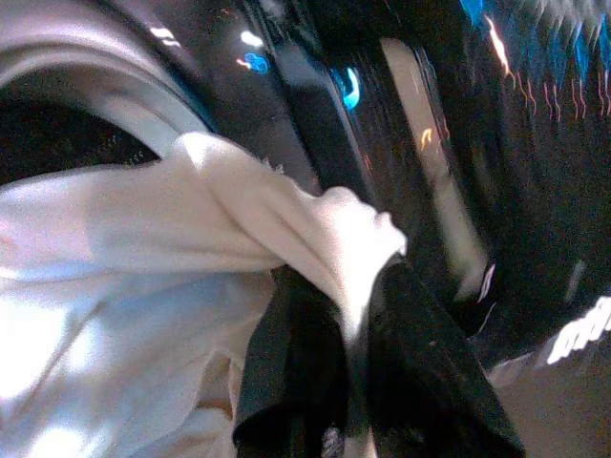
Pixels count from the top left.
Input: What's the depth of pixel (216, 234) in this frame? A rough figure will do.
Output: approx. 81 millimeters
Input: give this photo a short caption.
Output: black gripper pinching white fabric
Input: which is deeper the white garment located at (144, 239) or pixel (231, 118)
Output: pixel (231, 118)
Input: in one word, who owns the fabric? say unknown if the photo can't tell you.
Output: unknown
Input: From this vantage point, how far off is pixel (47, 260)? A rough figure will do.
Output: approx. 96 millimeters
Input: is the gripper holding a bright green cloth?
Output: no, the cloth is white
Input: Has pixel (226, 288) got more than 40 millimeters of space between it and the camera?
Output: yes
